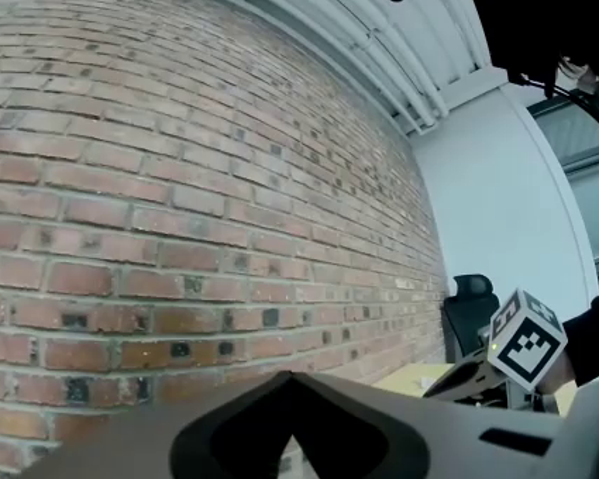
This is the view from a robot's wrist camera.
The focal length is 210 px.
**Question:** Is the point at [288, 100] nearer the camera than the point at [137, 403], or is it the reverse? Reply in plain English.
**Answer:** Looking at the point at [288, 100] and the point at [137, 403], what sits nearer the lens is the point at [137, 403].

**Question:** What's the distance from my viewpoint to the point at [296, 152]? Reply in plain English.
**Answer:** In camera coordinates, the point at [296, 152] has a depth of 26.7 inches.

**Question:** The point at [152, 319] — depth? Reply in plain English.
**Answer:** Looking through the camera, the point at [152, 319] is about 11.4 inches away.

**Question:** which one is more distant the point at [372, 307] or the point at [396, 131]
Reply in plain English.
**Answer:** Of the point at [372, 307] and the point at [396, 131], the more distant from the viewpoint is the point at [396, 131].

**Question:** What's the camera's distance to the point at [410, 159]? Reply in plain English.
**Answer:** Relative to the camera, the point at [410, 159] sits at a depth of 70.2 inches.

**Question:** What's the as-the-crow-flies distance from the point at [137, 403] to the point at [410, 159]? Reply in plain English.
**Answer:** Going straight from the point at [137, 403] to the point at [410, 159] covers 87.7 inches.

